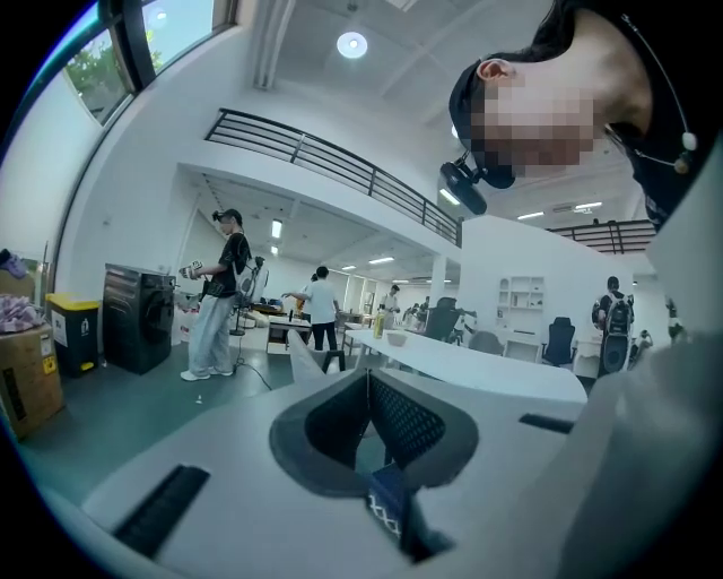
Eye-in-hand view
Compared with the spot at pixel (325, 180), is the spot at pixel (350, 236) farther from the camera? Write 1 for yes and 0 for no.
1
In this picture, how far from the camera is the spot at pixel (351, 264) (feet)? Just the number.
19.6
What's the depth to the spot at pixel (221, 208) (feet)? Just the number.
10.4
camera to the spot at pixel (226, 259) distance pls
[feet] Just the number.
3.9
